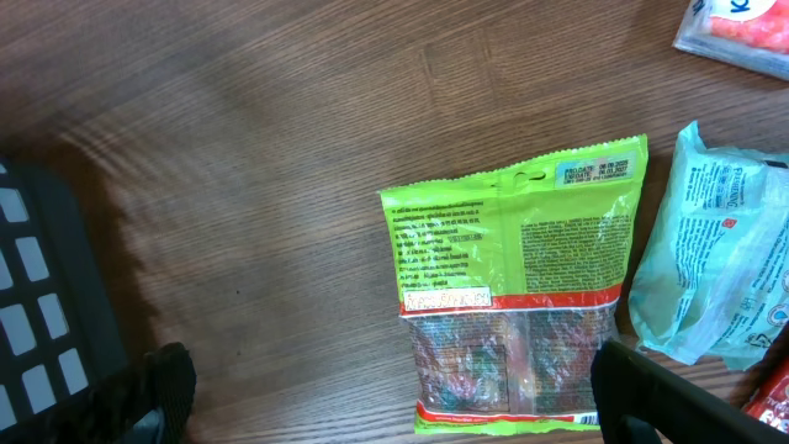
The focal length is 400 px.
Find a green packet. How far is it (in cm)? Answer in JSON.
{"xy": [511, 236], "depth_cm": 21.9}
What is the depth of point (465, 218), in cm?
22.2
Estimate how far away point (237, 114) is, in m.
0.259
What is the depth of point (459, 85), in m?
0.239
